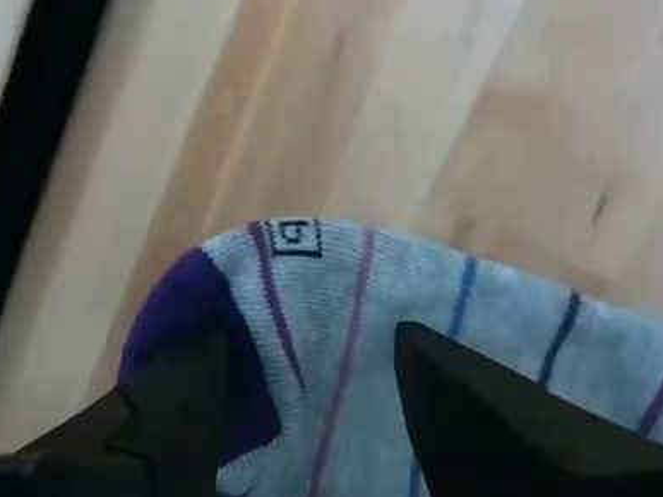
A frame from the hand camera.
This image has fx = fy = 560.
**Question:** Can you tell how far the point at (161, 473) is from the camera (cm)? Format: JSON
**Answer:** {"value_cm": 6.1}

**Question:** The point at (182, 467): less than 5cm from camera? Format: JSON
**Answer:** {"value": false}

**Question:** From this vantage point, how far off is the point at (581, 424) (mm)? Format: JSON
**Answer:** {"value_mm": 70}

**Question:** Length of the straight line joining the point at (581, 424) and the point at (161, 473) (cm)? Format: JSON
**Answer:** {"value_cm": 5.0}

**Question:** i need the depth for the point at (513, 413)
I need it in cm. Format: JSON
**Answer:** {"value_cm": 7.2}

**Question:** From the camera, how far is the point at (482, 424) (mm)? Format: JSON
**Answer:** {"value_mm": 76}

